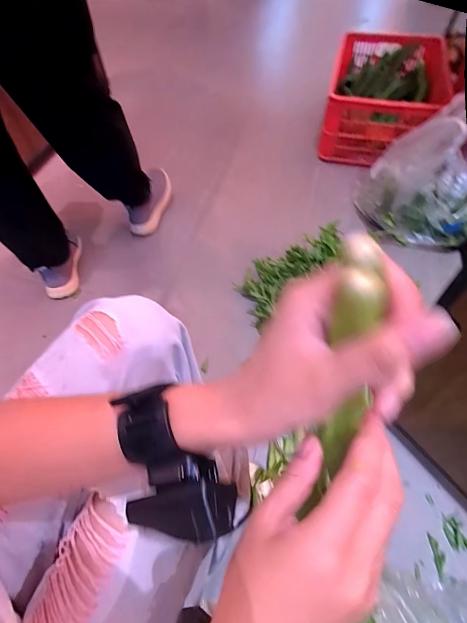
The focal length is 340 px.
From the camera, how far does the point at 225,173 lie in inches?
52.90

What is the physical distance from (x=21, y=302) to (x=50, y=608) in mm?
1010

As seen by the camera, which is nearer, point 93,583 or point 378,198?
point 93,583

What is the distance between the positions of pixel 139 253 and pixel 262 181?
1.825 ft

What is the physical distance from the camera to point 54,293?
0.951 m

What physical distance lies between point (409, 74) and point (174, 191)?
1.091m

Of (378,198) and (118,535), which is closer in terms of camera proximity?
(118,535)

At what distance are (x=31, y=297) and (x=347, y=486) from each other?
45.80 inches

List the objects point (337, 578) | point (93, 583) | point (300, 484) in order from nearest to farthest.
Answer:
point (337, 578) < point (300, 484) < point (93, 583)

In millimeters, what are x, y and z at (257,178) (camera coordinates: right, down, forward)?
(94, -518, 1315)

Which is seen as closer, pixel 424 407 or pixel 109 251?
pixel 424 407

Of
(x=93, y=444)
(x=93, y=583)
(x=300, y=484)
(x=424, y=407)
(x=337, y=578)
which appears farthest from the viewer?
(x=424, y=407)

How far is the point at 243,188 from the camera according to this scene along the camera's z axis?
1.330 meters

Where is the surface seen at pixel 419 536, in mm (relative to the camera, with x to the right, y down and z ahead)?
(350, 423, 634)

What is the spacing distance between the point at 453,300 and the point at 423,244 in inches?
25.89

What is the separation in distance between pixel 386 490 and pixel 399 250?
39.62 inches

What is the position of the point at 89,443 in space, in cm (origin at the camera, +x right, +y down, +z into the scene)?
(-9.4, 8.6, 22.0)

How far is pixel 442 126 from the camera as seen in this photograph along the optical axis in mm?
792

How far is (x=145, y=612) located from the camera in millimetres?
263

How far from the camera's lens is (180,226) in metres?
1.145

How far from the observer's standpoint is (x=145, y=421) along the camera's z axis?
201mm

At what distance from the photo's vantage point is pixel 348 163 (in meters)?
1.272

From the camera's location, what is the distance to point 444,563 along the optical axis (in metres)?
0.607
